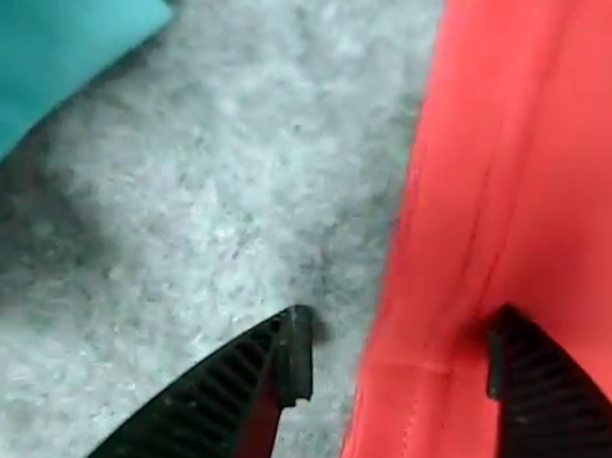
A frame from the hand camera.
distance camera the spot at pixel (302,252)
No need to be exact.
5 inches

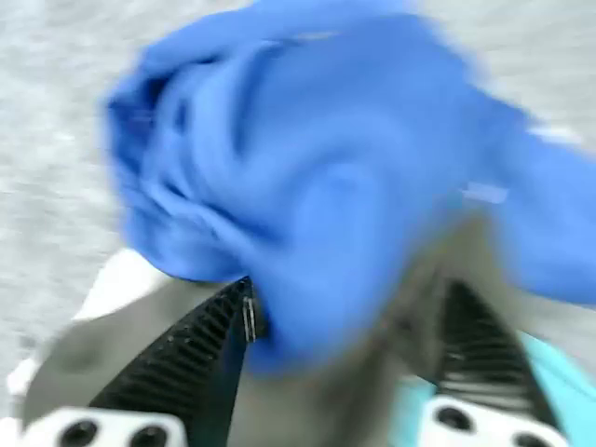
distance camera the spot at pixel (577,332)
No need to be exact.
10 inches

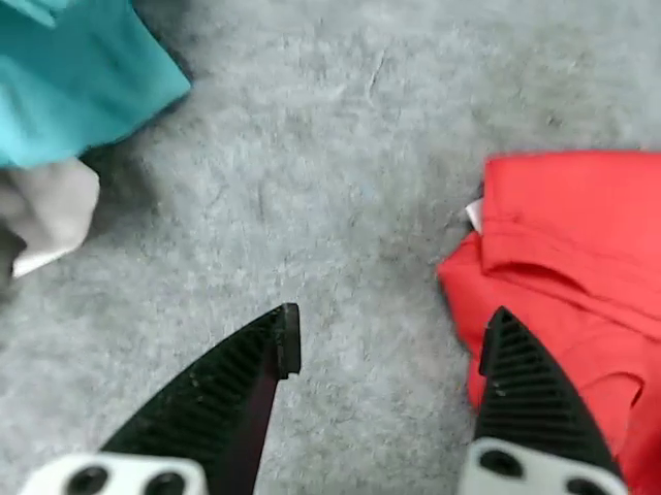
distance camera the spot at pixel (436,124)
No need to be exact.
8 inches

